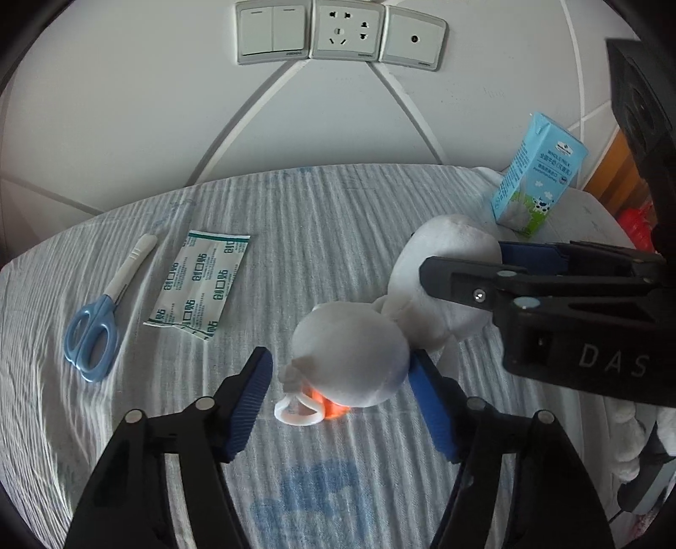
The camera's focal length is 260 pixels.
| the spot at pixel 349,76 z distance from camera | 0.247 m. |
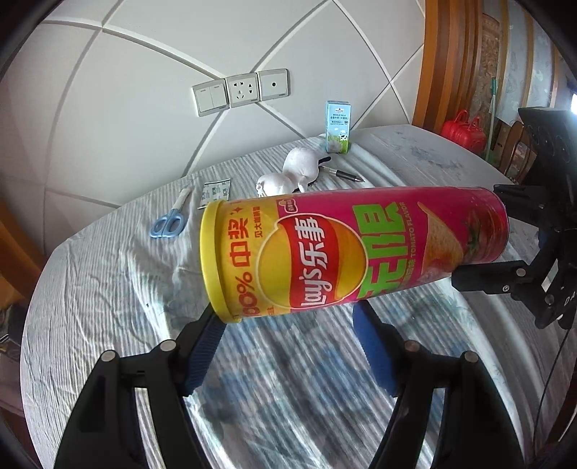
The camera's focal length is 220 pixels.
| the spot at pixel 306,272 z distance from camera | 0.085 m. |
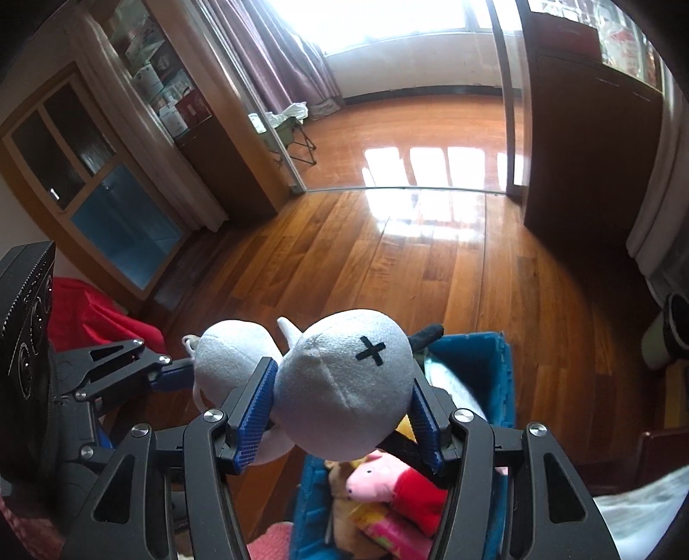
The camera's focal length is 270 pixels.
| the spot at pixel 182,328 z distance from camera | 1.361 m. |
